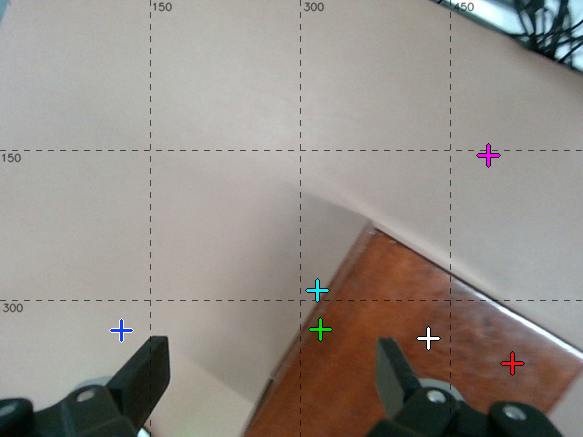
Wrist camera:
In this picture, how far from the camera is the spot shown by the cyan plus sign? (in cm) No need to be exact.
62
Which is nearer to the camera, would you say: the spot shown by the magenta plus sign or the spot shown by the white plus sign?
spot shown by the white plus sign
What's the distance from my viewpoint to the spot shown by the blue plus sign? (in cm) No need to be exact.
70
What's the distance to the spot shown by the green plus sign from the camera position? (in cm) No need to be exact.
41
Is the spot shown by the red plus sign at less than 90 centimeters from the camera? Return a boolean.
True
